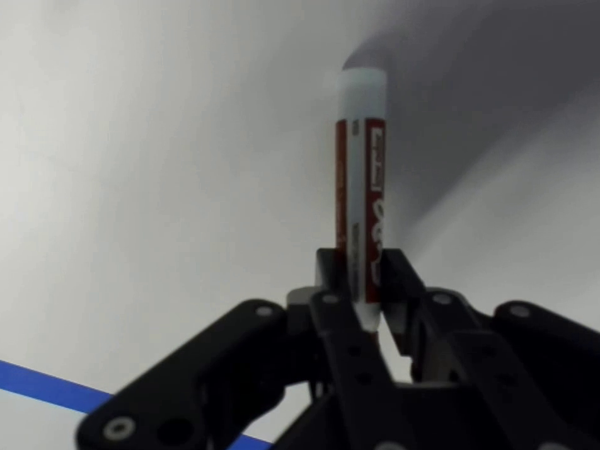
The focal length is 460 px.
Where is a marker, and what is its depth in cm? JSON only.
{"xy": [361, 80], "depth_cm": 15.8}
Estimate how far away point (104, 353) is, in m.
0.250
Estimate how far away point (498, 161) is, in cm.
19.6
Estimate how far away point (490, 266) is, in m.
0.228
